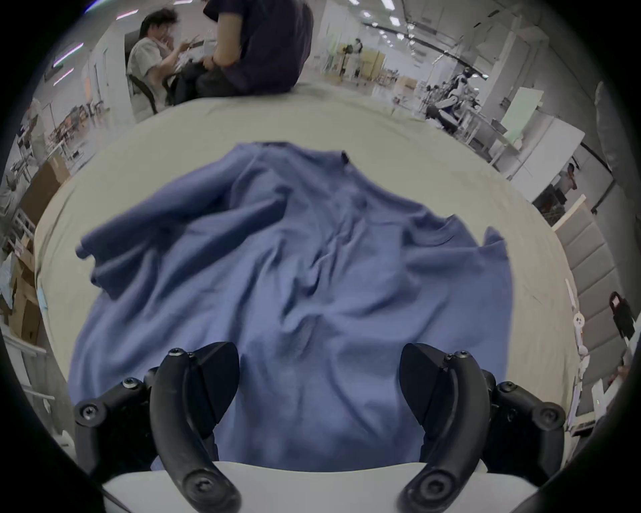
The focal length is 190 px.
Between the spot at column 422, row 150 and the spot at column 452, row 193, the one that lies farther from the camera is the spot at column 422, row 150.
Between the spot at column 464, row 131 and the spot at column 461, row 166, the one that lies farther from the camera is the spot at column 464, row 131.
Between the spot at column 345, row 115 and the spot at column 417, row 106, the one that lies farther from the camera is the spot at column 417, row 106.
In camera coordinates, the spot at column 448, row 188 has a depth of 27.4 centimeters.
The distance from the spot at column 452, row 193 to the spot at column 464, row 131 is 466.5 centimeters.
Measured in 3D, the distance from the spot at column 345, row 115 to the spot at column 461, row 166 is 32.8 centimeters.
